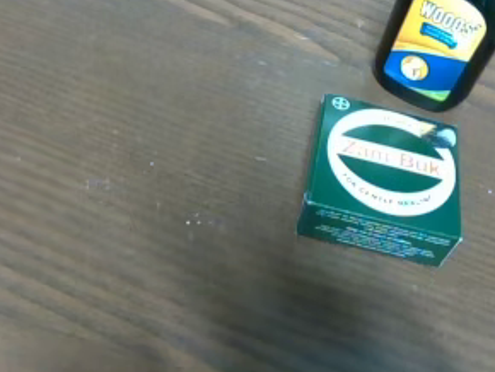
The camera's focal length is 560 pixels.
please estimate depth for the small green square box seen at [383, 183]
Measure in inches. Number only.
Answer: 8.9
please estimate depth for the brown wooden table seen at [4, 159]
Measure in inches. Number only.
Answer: 9.0
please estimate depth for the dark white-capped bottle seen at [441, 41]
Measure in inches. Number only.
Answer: 10.2
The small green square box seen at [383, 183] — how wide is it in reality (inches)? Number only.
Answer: 2.5
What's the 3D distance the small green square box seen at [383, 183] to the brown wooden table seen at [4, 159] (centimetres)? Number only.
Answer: 15.7
